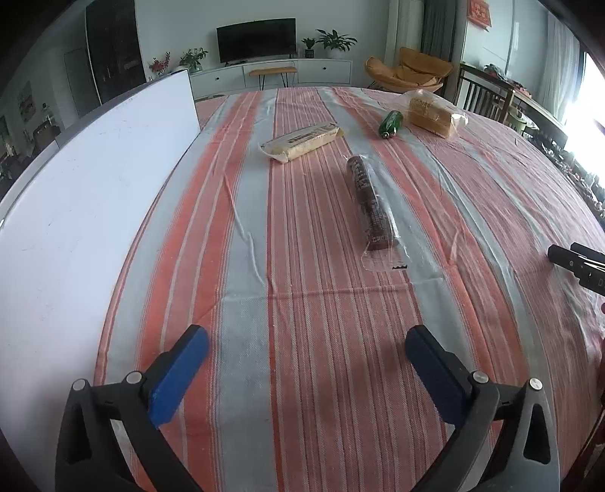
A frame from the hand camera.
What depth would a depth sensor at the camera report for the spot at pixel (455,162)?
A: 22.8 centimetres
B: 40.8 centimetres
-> A
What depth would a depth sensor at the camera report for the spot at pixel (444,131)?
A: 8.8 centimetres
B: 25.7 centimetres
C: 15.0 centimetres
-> B
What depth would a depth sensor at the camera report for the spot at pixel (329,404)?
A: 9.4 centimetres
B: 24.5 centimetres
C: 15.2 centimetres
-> A
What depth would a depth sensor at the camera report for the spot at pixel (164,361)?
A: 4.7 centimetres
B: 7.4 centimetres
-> B
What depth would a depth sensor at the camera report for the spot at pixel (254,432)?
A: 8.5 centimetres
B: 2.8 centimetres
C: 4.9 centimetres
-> A
